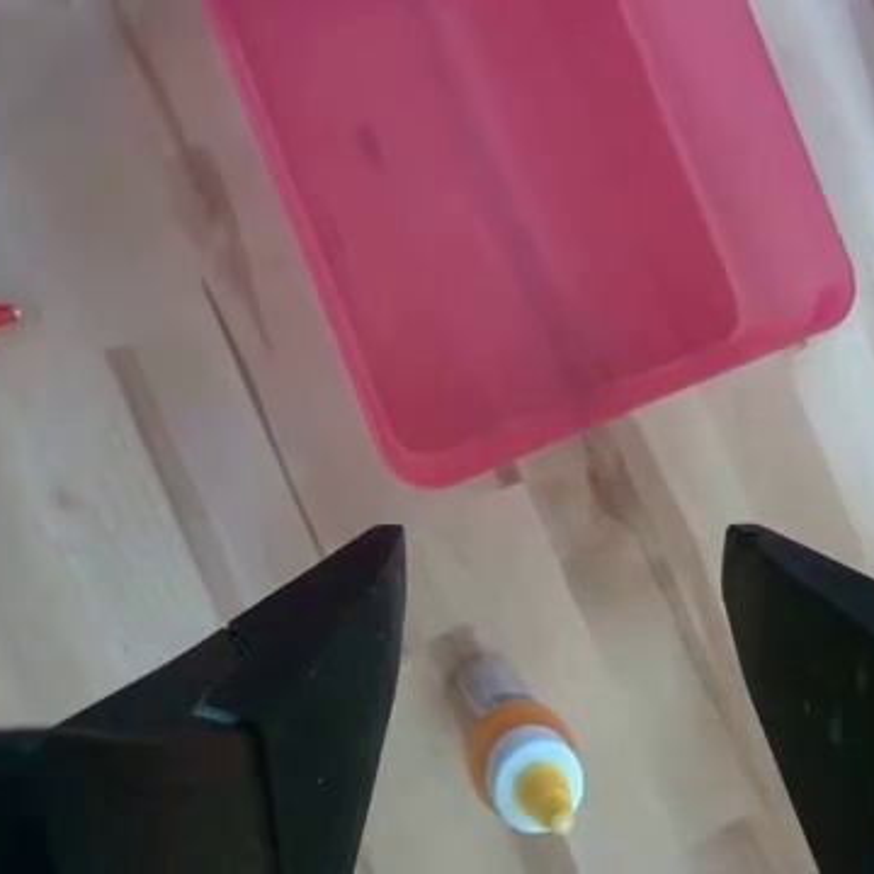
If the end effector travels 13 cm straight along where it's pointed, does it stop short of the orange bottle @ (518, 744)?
no

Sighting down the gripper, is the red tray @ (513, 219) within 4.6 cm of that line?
yes

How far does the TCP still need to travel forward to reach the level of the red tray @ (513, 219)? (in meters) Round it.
0.25

